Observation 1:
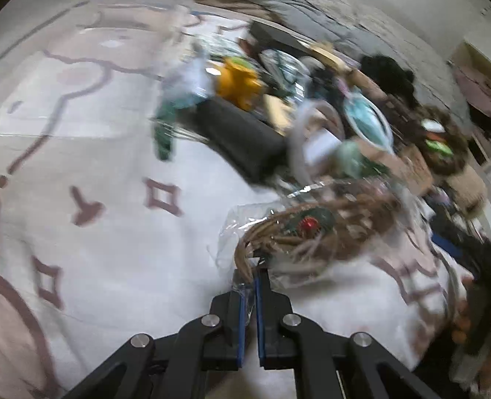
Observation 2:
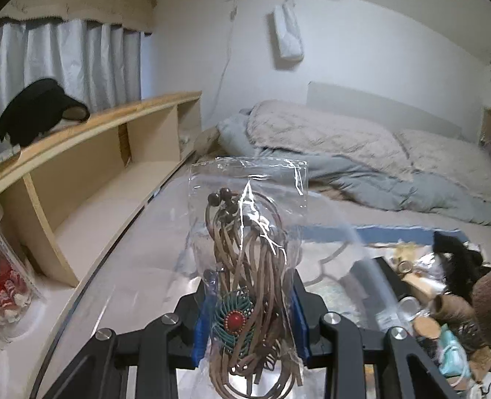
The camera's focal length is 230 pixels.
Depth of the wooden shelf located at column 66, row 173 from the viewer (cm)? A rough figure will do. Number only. 55
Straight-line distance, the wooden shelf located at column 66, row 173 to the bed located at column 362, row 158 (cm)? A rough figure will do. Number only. 101
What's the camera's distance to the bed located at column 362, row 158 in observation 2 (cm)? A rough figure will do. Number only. 75
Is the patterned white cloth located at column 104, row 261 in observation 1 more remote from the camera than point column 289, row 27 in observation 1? no
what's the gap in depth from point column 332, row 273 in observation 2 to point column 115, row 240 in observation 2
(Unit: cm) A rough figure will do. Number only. 8
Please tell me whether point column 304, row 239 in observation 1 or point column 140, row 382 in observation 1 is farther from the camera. point column 304, row 239 in observation 1
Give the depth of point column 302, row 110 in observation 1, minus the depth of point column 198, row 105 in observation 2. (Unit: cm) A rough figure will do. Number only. -95
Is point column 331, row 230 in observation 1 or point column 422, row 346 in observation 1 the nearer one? point column 331, row 230 in observation 1
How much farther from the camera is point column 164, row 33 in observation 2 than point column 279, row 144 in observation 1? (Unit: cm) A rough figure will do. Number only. 76
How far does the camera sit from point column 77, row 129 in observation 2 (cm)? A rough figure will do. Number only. 33
